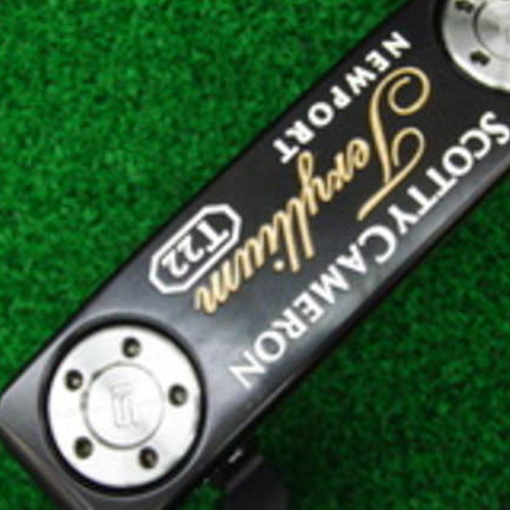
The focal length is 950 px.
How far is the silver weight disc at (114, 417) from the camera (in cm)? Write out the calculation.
Opposite edges: (123, 324), (123, 489)
Physical size ≈ 2.2 cm
Size in pixels = 489 − 324 = 165 px
Depth = focal length × physical size ÷ size in pixels = 950 × 2.2 ÷ 165 = 12.7 cm
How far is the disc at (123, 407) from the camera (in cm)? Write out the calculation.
Opposite edges: (123, 324), (123, 489)
Physical size ≈ 2.2 cm
Size in pixels = 489 − 324 = 165 px
Depth = focal length × physical size ÷ size in pixels = 950 × 2.2 ÷ 165 = 12.7 cm
